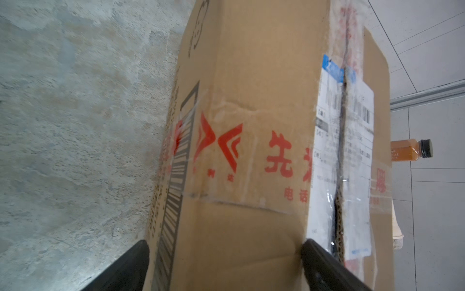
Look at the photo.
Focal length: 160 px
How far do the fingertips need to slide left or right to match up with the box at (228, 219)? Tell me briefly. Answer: It comes to 0.2 centimetres right.
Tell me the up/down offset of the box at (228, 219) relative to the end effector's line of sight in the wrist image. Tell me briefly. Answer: That's 3.5 centimetres up, gripper frame.
